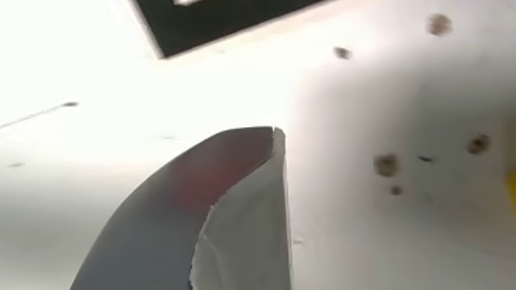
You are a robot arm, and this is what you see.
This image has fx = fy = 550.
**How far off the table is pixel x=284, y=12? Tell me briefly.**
Relative to the table, the height of pixel x=284, y=12 is 0.000 m.

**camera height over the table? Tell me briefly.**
The lens's height over the table is 0.214 m.

